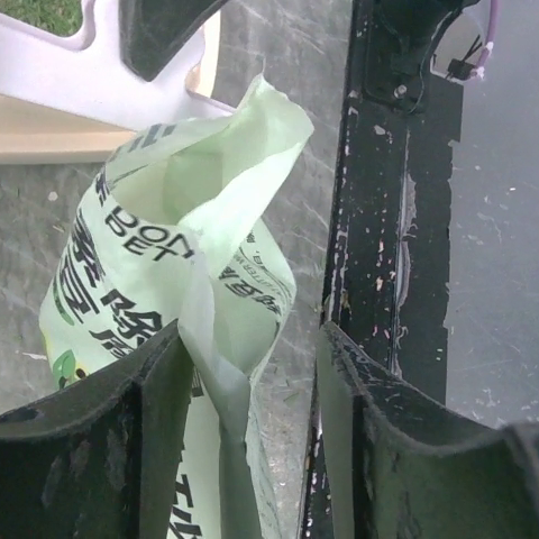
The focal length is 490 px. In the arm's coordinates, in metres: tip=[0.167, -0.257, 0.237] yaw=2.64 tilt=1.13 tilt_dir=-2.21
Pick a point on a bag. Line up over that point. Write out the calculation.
Bag: pixel (173, 255)
Spot straight below the gripper: (255, 329)
Gap right in the image ≈ -0.027 m
Gap up in the image ≈ 0.020 m
Image right, in the arm's axes = (cos(yaw), sin(yaw)) = (cos(2.64), sin(2.64)) = (-0.877, 0.481)
Image up, in the arm's axes = (-sin(yaw), cos(yaw)) = (-0.481, -0.877)
Move = gap right × image right + gap up × image up = -0.027 × (-0.877, 0.481) + 0.020 × (-0.481, -0.877) = (0.014, -0.031) m
Target = tip + move = (0.167, -0.257) + (0.014, -0.031) = (0.181, -0.288) m
Distance to move = √(0.014² + (-0.031)²) = 0.034 m
Lined up before the move (within 0.02 m)? 0.034 ≥ 0.02, so no
